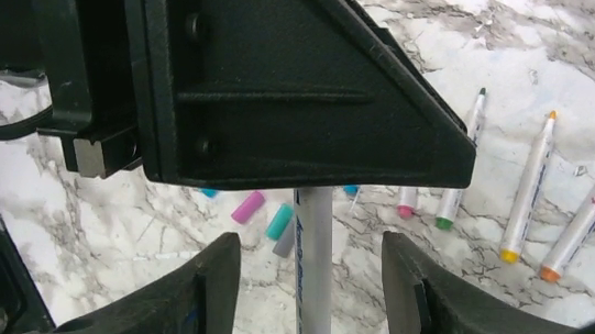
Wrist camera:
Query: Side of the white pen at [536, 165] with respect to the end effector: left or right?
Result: right
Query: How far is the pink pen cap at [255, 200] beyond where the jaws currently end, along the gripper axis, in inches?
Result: 5.9
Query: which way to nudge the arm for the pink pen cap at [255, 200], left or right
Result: left
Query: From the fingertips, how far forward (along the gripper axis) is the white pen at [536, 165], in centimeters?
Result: 11.6
